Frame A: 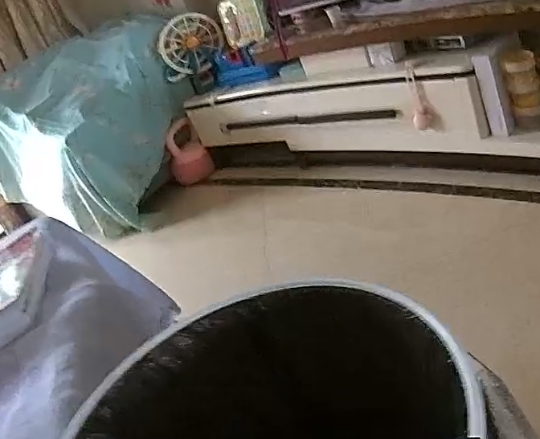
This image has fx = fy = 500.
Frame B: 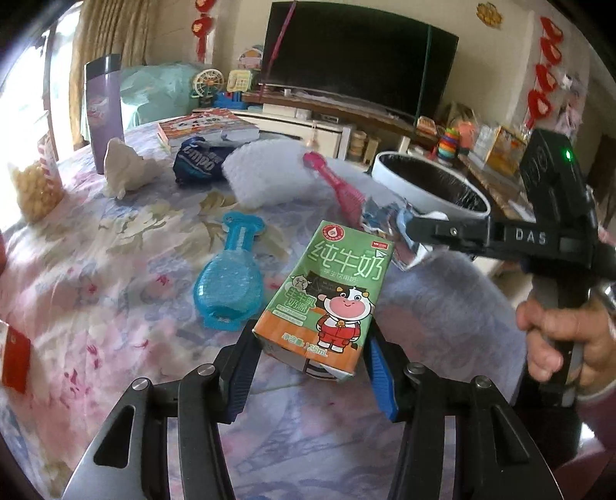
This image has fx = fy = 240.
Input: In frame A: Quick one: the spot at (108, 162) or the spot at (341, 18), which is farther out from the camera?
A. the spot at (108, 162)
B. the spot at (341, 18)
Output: A.
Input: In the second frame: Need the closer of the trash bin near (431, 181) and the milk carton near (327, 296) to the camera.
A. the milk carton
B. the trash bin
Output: A.
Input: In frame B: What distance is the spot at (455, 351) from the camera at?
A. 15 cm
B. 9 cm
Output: A.
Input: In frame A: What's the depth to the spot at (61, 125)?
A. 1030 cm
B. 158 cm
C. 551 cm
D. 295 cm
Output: B.
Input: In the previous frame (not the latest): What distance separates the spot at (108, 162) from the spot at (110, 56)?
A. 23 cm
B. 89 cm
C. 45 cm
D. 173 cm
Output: C.
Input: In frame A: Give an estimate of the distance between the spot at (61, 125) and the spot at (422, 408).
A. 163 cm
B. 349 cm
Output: A.
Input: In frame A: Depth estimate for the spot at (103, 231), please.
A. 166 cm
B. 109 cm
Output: A.
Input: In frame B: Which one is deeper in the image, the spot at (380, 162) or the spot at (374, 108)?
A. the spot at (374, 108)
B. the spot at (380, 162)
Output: A.
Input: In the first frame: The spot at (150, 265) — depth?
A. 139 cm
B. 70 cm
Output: A.
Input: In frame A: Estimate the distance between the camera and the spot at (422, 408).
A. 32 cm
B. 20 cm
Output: B.
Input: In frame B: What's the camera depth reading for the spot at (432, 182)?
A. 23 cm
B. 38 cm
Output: B.
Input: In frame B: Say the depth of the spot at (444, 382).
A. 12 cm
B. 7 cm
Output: B.
